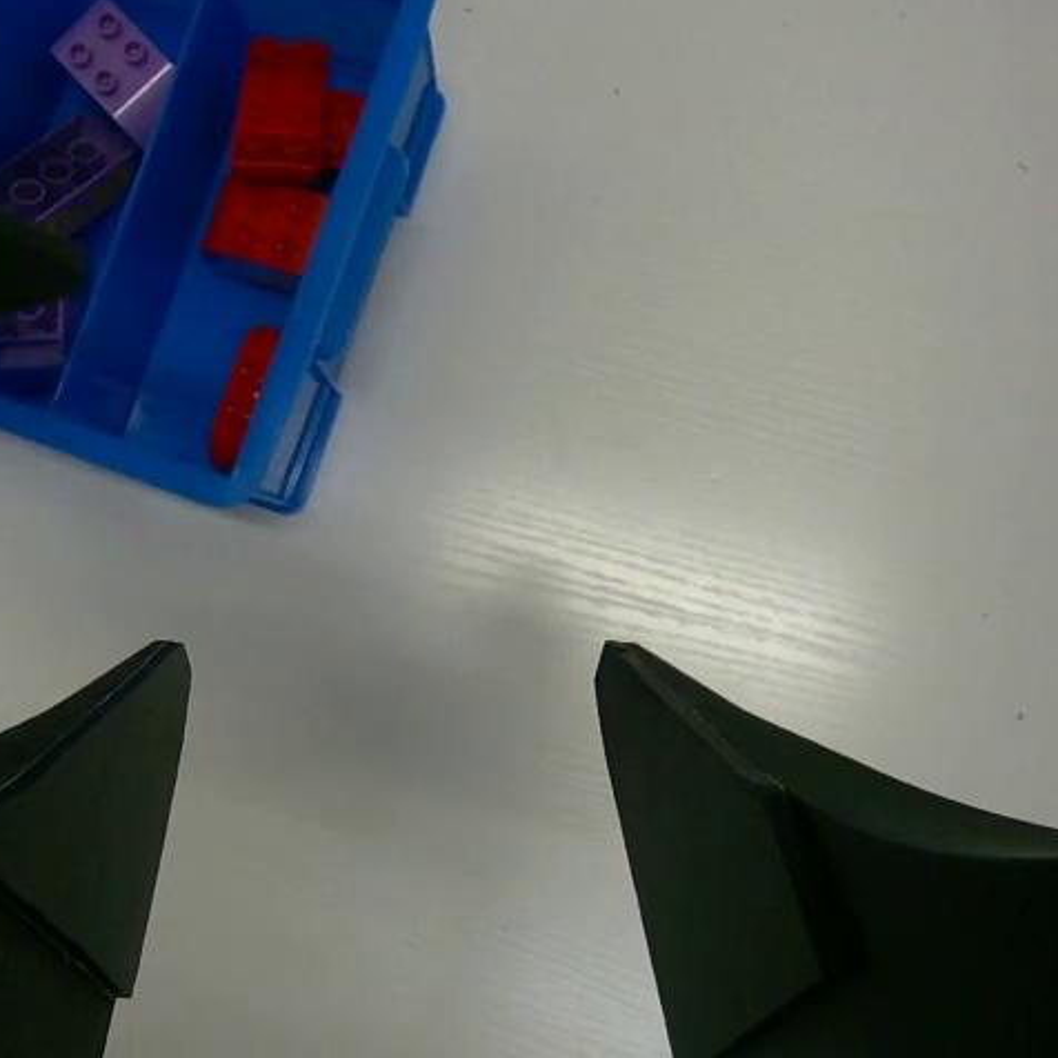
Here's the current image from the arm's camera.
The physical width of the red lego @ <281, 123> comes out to 3.3 centimetres.
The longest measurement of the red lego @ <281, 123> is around 5.5 centimetres.
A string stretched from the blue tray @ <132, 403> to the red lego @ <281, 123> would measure 12.9 centimetres.
